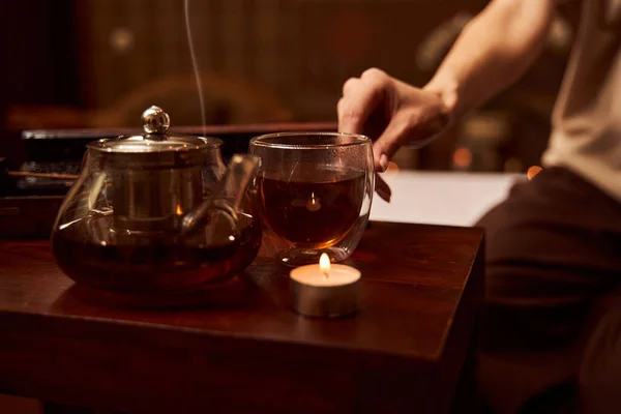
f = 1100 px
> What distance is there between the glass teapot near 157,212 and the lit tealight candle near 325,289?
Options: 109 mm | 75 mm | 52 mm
109 mm
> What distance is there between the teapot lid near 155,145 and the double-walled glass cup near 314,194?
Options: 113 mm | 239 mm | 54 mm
113 mm
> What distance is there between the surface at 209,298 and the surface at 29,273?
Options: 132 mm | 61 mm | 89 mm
132 mm
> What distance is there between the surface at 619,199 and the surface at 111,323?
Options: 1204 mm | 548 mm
548 mm
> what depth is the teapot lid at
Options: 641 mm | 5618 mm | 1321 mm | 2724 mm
641 mm
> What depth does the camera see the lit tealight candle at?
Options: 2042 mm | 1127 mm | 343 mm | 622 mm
622 mm
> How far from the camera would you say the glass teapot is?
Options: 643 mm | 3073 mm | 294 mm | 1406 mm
643 mm
